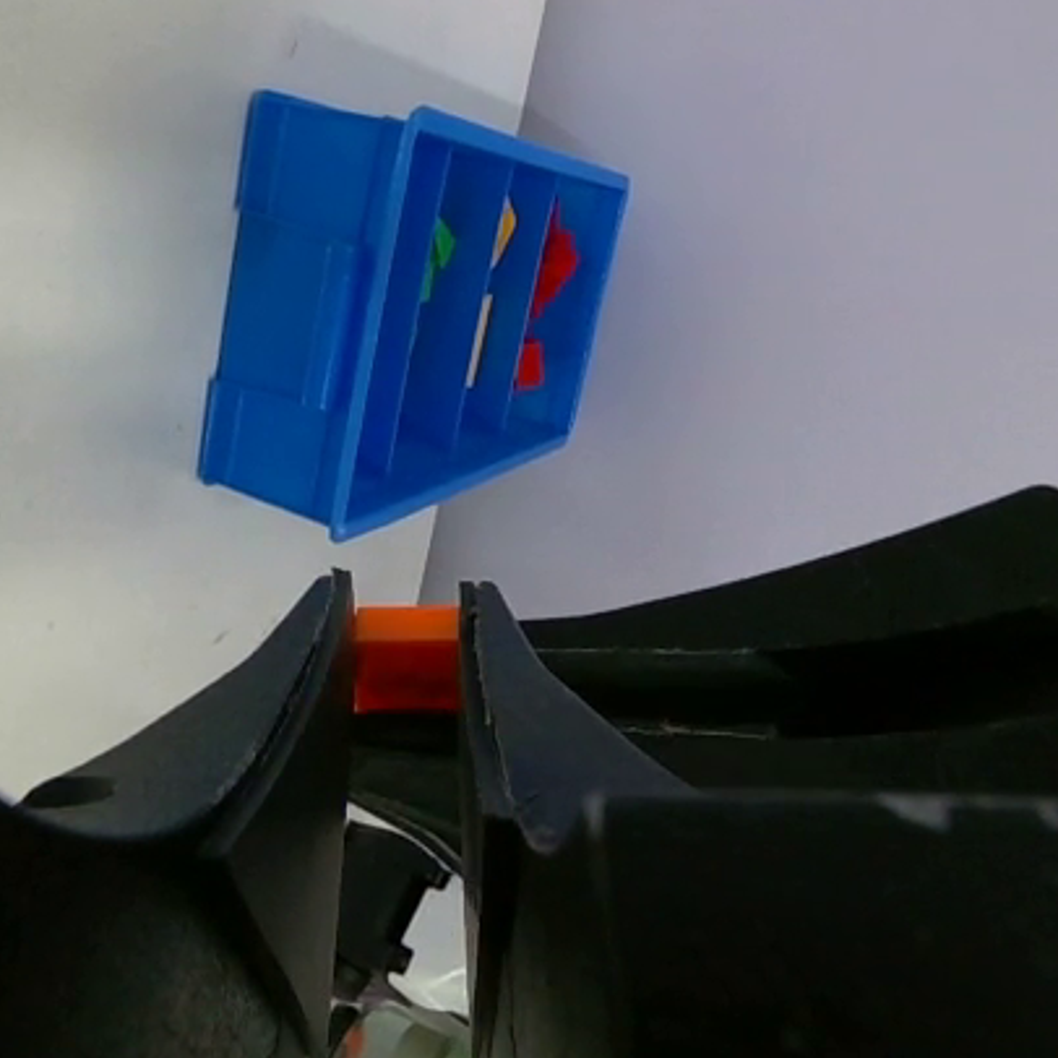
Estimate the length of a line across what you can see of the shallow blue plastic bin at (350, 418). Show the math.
True span ~ 19.5 cm
Edges: (385, 521), (443, 114)
Span in the image = sqrt((443 - 385)**2 + (521 - 114)**2) = 411 px
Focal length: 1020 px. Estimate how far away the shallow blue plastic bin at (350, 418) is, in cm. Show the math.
Depth = focal length * true span / span in the image = 1020 * 19.5 / 411 = 48.4 cm
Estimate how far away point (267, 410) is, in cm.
47.9
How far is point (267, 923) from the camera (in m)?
0.070
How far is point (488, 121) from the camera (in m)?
0.678
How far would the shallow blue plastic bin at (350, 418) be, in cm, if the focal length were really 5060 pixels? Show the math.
Depth = focal length * true span / span in the image = 5060 * 19.5 / 411 = 240.1 cm
